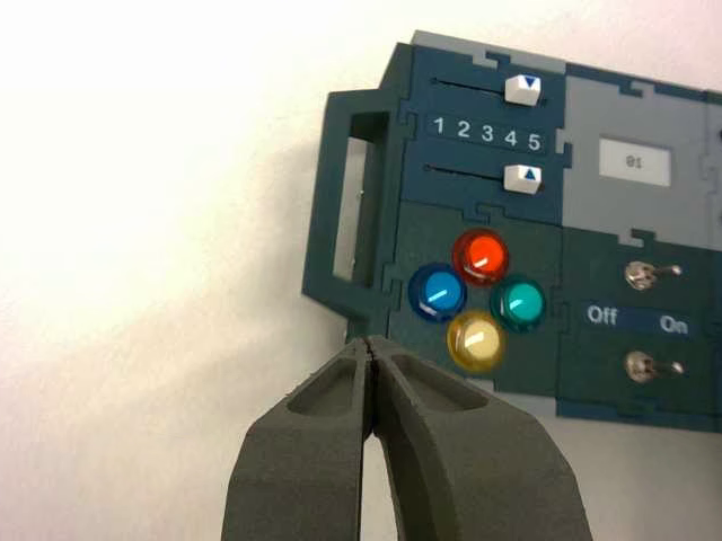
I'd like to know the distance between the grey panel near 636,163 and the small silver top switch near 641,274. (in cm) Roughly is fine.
7cm
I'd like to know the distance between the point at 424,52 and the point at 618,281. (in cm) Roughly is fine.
18cm
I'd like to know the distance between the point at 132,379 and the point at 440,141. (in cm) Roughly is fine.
25cm
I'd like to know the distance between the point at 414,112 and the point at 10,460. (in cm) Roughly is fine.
33cm
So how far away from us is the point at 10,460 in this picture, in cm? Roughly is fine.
29cm
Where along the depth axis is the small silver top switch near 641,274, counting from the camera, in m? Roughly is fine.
0.30m
